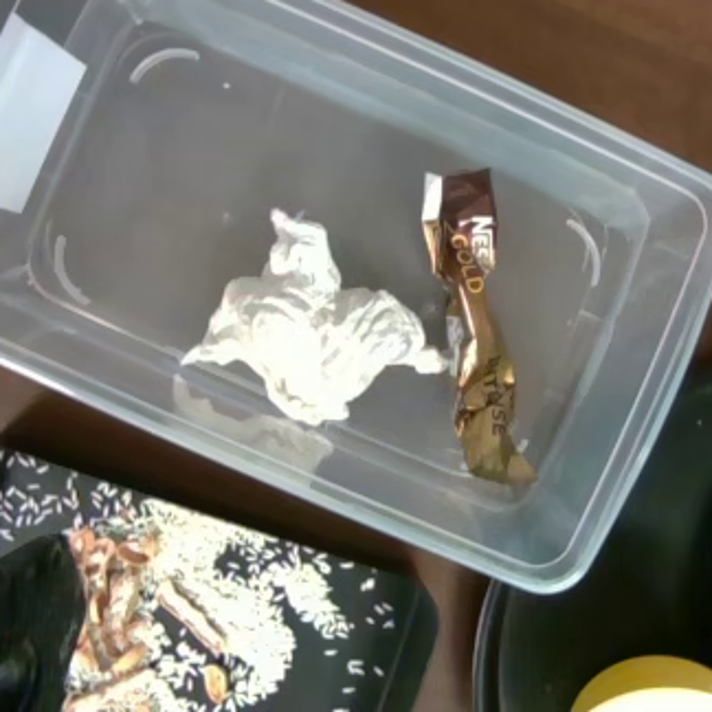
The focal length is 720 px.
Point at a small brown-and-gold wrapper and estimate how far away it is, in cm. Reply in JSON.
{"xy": [477, 328], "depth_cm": 35.8}
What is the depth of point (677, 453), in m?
0.39
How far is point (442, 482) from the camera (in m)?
0.38
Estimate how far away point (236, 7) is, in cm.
35.4
